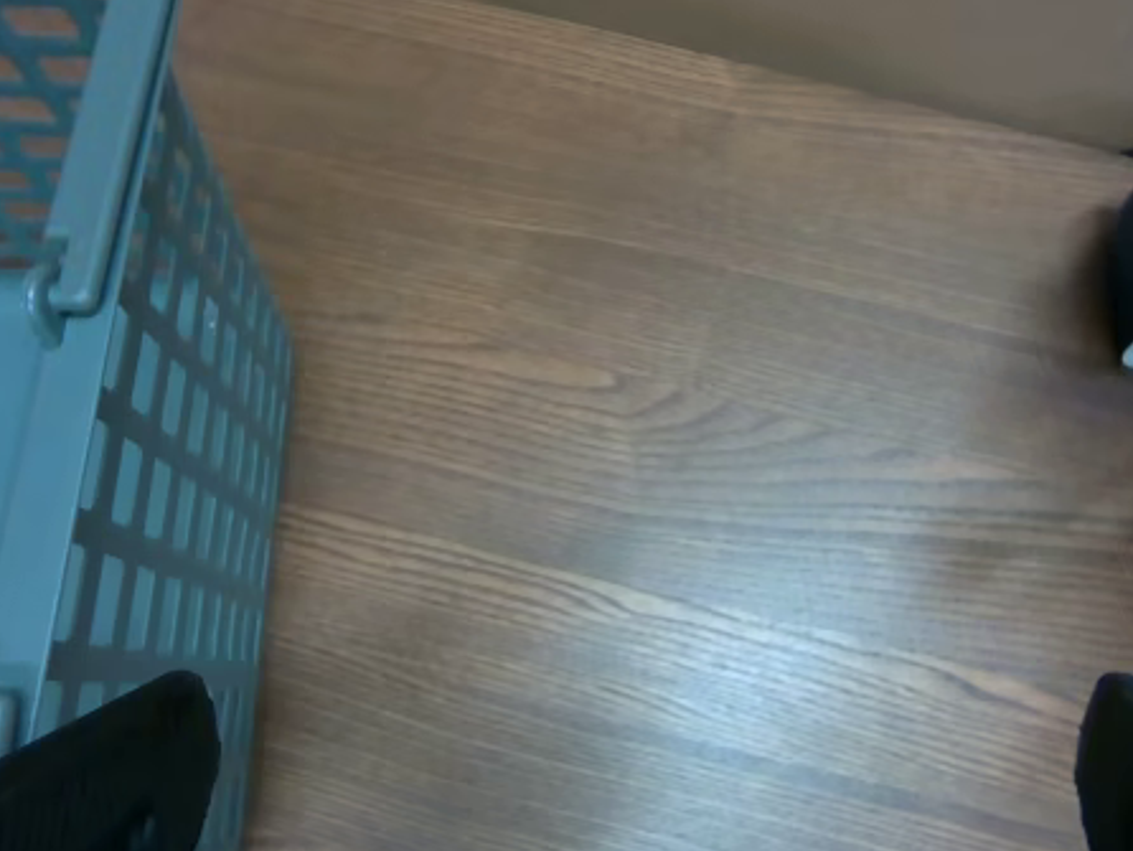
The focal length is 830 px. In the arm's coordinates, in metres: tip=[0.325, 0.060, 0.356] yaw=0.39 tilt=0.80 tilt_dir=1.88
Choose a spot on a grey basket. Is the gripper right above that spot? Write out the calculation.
Grey basket: at (57, 349)
Spot straight below the gripper: (571, 717)
Error right in the image ≈ -0.138 m
Error up in the image ≈ 0.087 m
Image right, in the arm's axes = (cos(yaw), sin(yaw)) = (cos(0.39), sin(0.39)) = (0.925, 0.380)
Image up, in the arm's axes = (-sin(yaw), cos(yaw)) = (-0.380, 0.925)
Move = error right × image right + error up × image up = -0.138 × (0.925, 0.380) + 0.087 × (-0.380, 0.925) = (-0.161, 0.028) m
Goal = tip + move = (0.325, 0.060) + (-0.161, 0.028) = (0.164, 0.088) m
Distance to move = √((-0.161)² + 0.028²) = 0.163 m
Lined up (within 0.02 m)? 0.163 ≥ 0.02, so no
